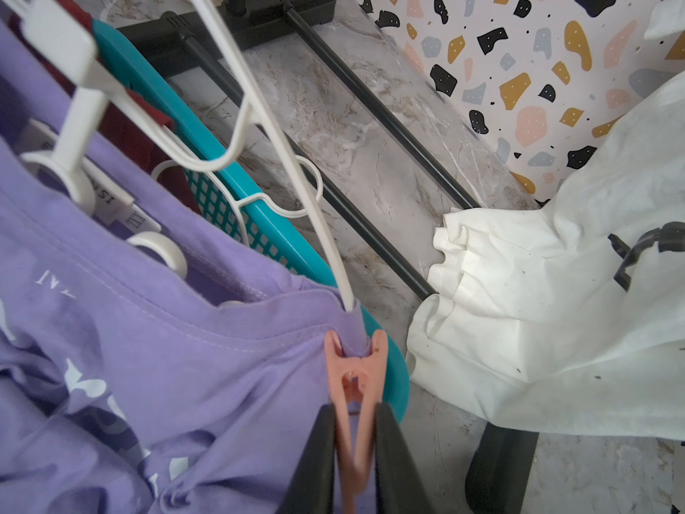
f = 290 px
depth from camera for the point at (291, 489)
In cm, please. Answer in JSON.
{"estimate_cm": 6.4}
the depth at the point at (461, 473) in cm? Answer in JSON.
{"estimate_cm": 29.1}
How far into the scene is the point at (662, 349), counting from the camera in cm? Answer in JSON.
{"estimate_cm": 18.0}
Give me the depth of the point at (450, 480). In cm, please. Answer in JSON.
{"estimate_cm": 28.6}
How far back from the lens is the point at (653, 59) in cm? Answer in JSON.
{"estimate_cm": 35.1}
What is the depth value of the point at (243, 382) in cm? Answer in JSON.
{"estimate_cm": 13.0}
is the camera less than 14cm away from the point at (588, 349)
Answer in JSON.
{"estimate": false}
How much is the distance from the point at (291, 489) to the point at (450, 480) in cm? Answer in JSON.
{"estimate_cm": 30.0}
